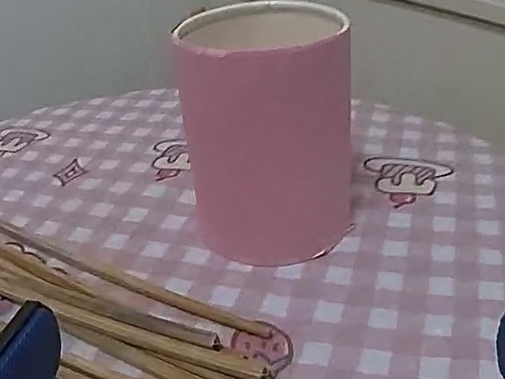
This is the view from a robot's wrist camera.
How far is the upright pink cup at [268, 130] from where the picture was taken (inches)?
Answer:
The distance from the camera to the upright pink cup at [268, 130] is 9 inches.
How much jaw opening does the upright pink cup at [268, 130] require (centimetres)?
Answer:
The upright pink cup at [268, 130] is approximately 8 centimetres in width.
